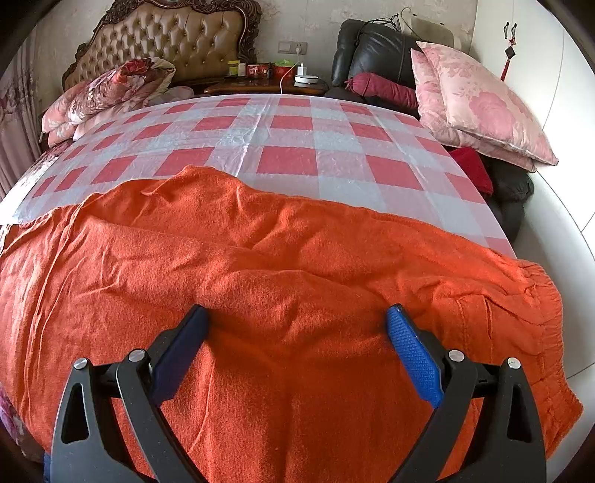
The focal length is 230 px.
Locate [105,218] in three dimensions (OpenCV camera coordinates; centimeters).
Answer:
(-16.2, -2.4, 14.0)

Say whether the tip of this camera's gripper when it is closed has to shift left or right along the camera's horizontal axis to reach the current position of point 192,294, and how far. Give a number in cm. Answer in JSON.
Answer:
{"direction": "left", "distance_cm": 5.6}

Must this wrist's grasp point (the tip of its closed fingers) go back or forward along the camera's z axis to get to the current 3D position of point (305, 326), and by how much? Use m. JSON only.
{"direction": "back", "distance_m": 0.030}

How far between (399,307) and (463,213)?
0.164 metres

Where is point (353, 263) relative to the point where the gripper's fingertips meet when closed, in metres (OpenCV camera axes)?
(0.030, -0.027, 0.000)

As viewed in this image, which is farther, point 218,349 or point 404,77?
point 404,77

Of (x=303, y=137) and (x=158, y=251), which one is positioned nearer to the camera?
(x=158, y=251)

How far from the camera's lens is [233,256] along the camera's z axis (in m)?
0.121

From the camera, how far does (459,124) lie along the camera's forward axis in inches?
18.34

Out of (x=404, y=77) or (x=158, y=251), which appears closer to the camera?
(x=158, y=251)

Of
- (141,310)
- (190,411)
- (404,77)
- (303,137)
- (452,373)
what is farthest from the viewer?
(404,77)

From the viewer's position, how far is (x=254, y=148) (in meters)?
0.231

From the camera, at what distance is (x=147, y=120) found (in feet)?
1.030

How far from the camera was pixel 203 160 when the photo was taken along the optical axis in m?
0.214

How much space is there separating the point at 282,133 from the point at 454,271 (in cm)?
23.9

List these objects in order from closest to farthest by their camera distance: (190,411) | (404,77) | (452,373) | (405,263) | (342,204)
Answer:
(452,373) → (190,411) → (405,263) → (342,204) → (404,77)

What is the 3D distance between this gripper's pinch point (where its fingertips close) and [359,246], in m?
0.053

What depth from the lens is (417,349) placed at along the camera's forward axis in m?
0.075

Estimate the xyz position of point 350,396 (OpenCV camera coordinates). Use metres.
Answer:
(0.023, 0.068, 0.088)

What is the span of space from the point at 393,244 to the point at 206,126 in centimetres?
28.9

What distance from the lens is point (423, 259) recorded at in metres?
0.139

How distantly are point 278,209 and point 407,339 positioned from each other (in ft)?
0.365

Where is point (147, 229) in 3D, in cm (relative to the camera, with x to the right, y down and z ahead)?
(-10.9, -1.3, 14.0)

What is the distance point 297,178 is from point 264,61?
139.1cm

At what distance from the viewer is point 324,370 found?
0.094 metres

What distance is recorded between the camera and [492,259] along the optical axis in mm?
136

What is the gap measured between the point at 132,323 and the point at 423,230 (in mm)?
200
